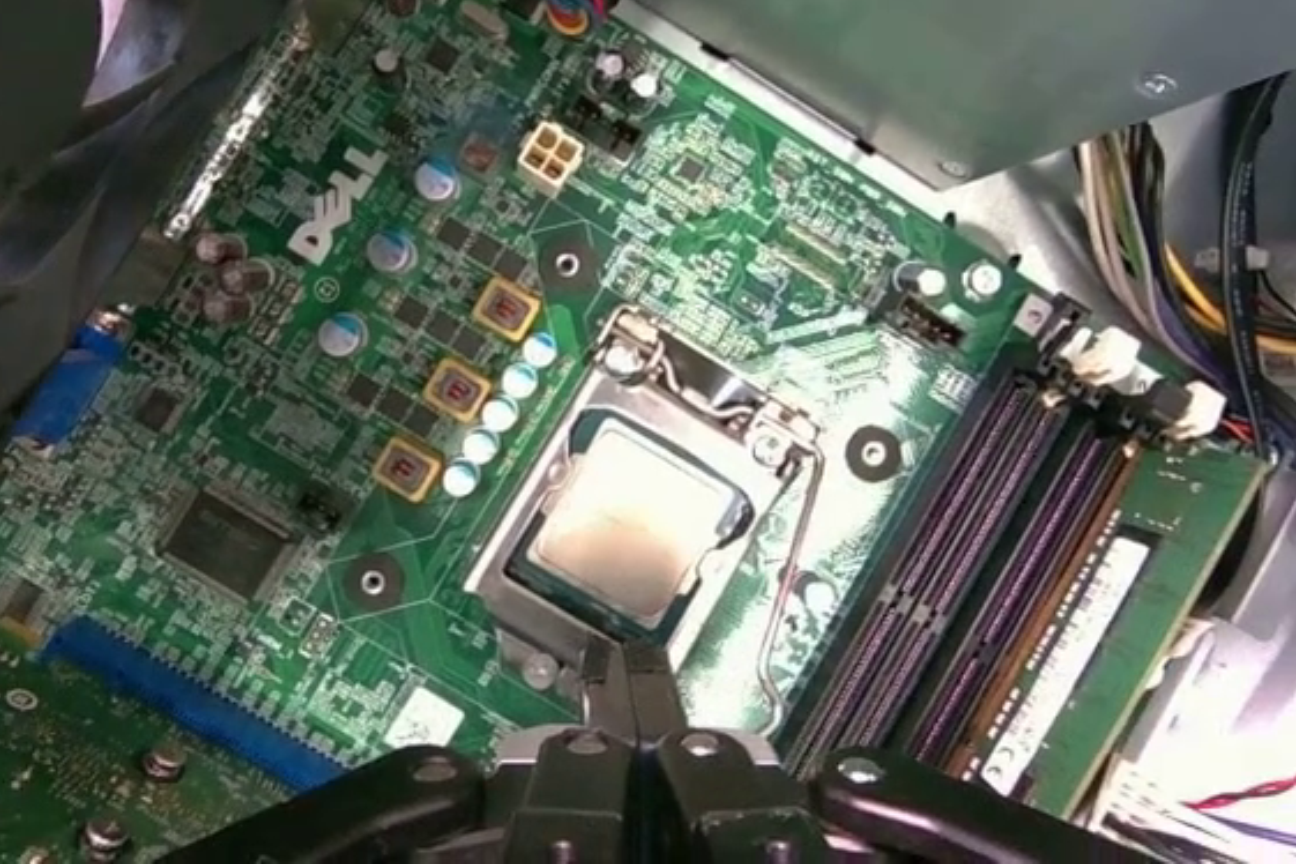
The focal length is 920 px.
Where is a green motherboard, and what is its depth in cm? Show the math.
Position in the image: (276, 500)
Edges: (288, 733), (713, 77)
Span in the image = √((713 - 288)² + (733 - 77)²) = 782 px
True span ≈ 16.1 cm
Depth = focal length · true span / span in the image = 920 · 16.1 / 782 = 18.9 cm
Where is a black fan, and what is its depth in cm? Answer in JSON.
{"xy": [24, 112], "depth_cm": 9.6}
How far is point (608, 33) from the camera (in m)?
0.192
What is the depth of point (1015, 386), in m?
0.189
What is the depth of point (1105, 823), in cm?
17.2
